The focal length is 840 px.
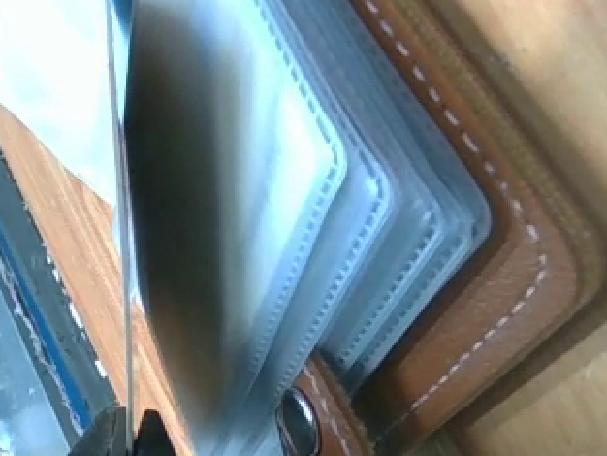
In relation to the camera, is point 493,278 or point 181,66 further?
point 181,66

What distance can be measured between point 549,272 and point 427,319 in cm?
1.8

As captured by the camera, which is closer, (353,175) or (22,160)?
(353,175)

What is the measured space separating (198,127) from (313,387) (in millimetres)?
37

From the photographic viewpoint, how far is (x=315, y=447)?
4.17 inches

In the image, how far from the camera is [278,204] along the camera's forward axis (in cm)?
9.6

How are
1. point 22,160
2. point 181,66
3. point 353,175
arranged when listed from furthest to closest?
point 22,160 > point 181,66 > point 353,175

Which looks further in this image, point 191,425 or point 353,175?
point 191,425

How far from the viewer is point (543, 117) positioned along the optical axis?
8.2 cm

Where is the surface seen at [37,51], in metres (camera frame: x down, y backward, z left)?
(-0.034, -0.156, 0.050)

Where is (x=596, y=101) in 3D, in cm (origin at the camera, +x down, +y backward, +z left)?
(-1.0, -7.7, -2.4)

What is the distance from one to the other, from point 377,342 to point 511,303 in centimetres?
1.9

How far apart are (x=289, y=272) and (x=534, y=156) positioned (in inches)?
1.20

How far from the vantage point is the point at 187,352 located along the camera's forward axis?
5.42 inches

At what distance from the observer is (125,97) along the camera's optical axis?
0.133 m

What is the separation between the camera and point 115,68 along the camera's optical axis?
134mm

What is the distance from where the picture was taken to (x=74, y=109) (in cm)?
16.0

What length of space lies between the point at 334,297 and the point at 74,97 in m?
0.086

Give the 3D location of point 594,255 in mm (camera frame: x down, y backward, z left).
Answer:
(3, -78, -25)

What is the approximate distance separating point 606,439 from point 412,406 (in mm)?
22

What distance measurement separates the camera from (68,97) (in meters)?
0.159

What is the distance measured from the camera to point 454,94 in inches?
3.17

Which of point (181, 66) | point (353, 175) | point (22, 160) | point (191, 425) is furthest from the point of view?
point (22, 160)
